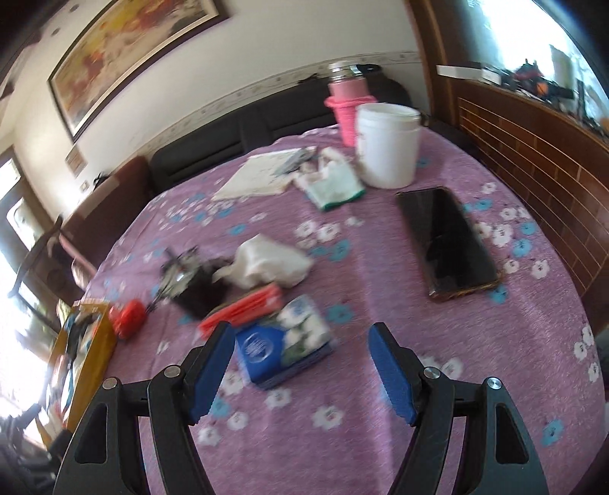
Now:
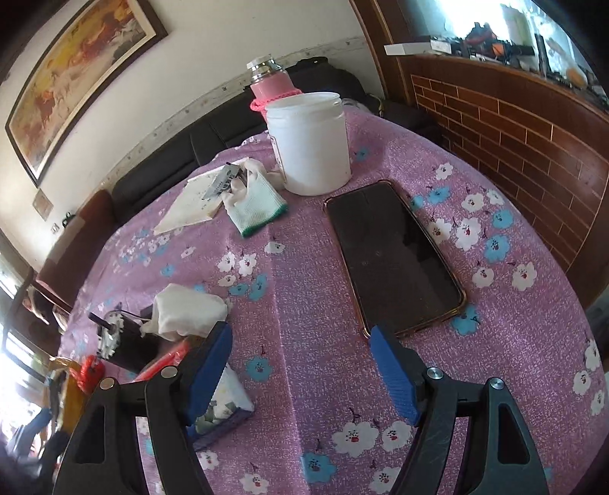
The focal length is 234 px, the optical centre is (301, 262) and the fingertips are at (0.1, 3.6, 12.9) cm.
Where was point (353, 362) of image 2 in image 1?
[421, 311]
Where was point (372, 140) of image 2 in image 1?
[434, 153]
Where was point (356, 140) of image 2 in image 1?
[419, 151]
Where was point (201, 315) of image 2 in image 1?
[293, 263]
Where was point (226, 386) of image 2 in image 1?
[317, 322]
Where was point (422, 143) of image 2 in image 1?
[474, 163]
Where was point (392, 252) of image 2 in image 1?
[449, 238]
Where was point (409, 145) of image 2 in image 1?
[464, 163]
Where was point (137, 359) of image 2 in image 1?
[197, 306]
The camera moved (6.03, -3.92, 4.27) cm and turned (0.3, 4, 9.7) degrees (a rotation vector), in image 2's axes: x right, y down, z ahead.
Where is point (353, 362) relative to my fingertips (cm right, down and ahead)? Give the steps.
Same point in image 1: (421, 311)
Lens distortion: large, but it has little effect on this depth
Corrected for the turn = (421, 311) rotated by (-0.3, -4, -9.7) degrees = (408, 292)
Disparity in y = 292 − 362 = -70 px
Pixels from centre = 292 − 262 = 30 px
Depth = (focal length × move down − pixels from centre × move ahead) / disparity = (234 × (-3.92) − 30 × 4.27) / (-70) = (-917.28 − 128.1) / (-70) = -1045.38 / (-70) = 14.9 cm
Right of the camera ≈ 3.6 cm
Down from the camera ≈ 6.9 cm
Offset = (right, down, depth) − fingertips = (3.6, 6.9, 14.9) − (0.1, 3.6, 12.9) = (3.5, 3.3, 2.0) cm
Between the fingers? no
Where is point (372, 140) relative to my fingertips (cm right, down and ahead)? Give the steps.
Same point in image 1: (434, 153)
Lens distortion: too large to triangulate
Estimated depth ≈ 25.1 cm
Right of the camera ≈ 8.8 cm
Down from the camera ≈ -15.0 cm
Offset = (right, down, depth) − fingertips = (8.8, -15.0, 25.1) − (0.1, 3.6, 12.9) = (8.7, -18.6, 12.2) cm
Between the fingers? no
